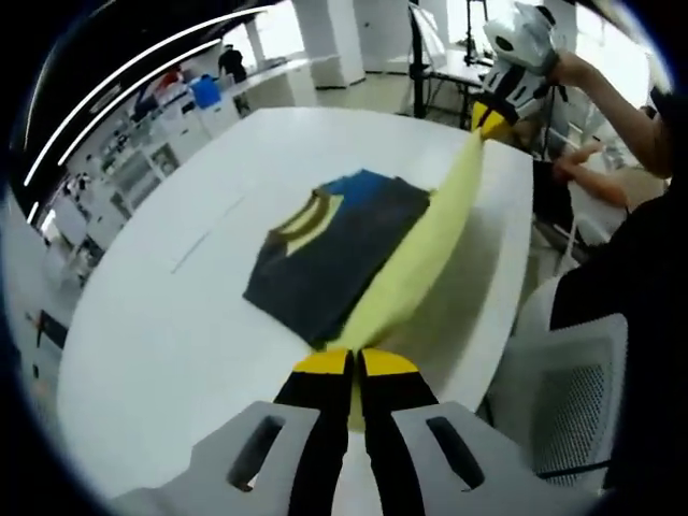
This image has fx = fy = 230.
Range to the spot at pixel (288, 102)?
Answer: About 95.9 inches.
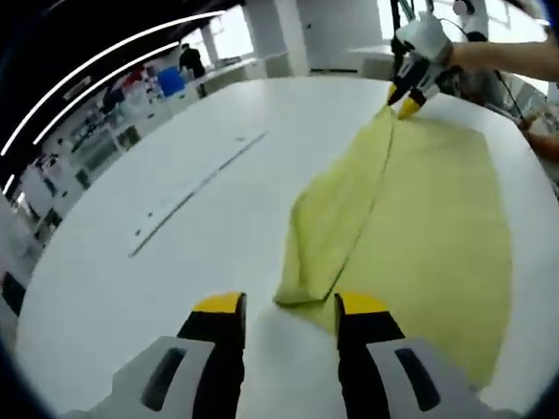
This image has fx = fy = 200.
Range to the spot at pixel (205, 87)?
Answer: About 109.6 inches.
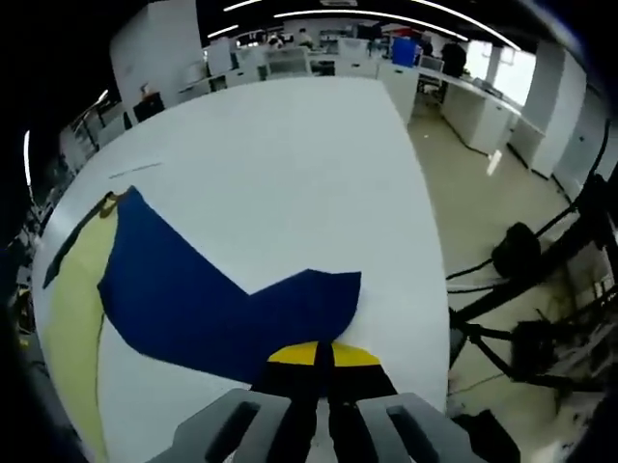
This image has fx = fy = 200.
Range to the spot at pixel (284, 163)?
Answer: About 9.3 inches.
